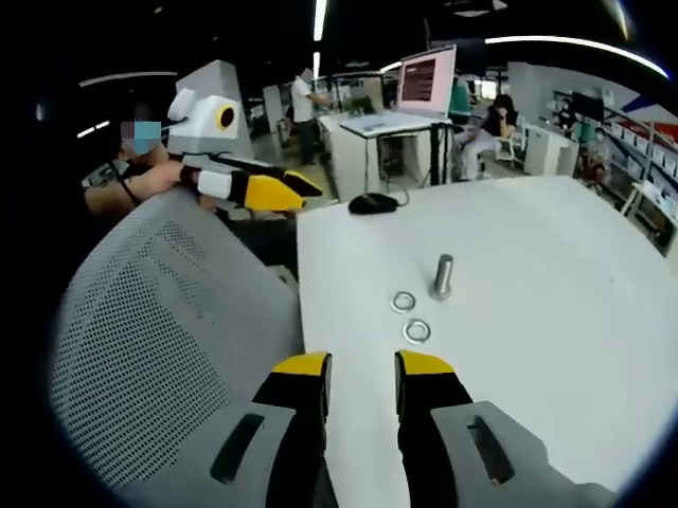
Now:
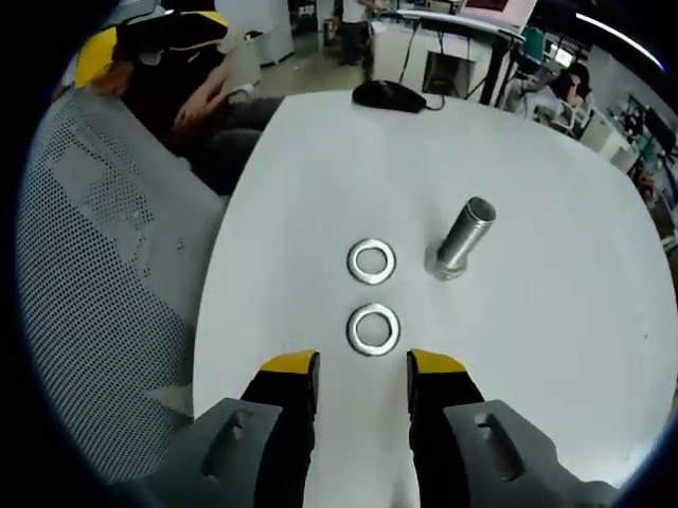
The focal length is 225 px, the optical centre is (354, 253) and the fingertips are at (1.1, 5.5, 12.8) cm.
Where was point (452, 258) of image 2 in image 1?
[442, 287]
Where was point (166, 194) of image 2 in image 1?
[254, 283]
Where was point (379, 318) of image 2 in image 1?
[417, 327]
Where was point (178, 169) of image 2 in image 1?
[259, 266]
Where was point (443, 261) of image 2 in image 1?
[438, 290]
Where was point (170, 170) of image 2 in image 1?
[253, 267]
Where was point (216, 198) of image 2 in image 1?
[290, 290]
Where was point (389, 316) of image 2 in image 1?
[421, 323]
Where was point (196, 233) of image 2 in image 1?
[284, 312]
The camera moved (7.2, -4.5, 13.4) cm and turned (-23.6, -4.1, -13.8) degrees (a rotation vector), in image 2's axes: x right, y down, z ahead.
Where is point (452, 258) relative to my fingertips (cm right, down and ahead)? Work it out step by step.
Match in image 1: (442, 287)
Lens distortion: too large to triangulate
Depth by eye ≈ 14.0 cm
Right of the camera ≈ 6.6 cm
Down from the camera ≈ 0.4 cm
Offset = (right, down, depth) - fingertips = (6.6, 0.4, 14.0) - (1.1, 5.5, 12.8) = (5.5, -5.1, 1.2) cm
Would closing now pinch that exact spot? no
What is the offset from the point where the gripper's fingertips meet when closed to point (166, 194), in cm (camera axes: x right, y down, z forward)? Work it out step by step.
Match in image 1: (254, 283)
Lens distortion: too large to triangulate
Depth by eye ≈ 14.1 cm
Right of the camera ≈ -16.5 cm
Down from the camera ≈ -5.2 cm
Offset = (right, down, depth) - fingertips = (-16.5, -5.2, 14.1) - (1.1, 5.5, 12.8) = (-17.6, -10.7, 1.3) cm
Would closing now pinch that exact spot? no
